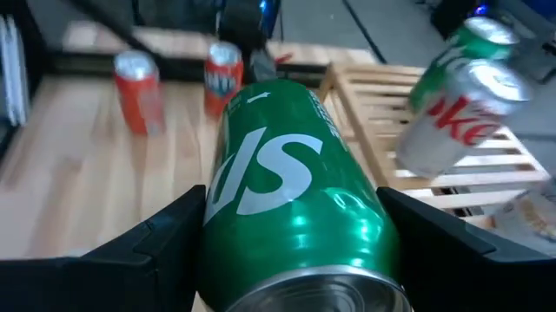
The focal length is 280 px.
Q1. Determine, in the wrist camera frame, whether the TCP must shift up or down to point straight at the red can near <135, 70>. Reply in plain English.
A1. Needs to go up.

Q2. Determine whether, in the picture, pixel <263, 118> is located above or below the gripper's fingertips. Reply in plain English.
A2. Pixel <263, 118> appears above the gripper's fingertips in the picture.

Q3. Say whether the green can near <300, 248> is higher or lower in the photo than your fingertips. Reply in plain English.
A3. The green can near <300, 248> is lower in the photo.

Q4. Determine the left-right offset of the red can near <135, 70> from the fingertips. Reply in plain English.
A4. From here, 21.0 cm left.

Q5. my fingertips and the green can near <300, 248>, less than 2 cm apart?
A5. nope

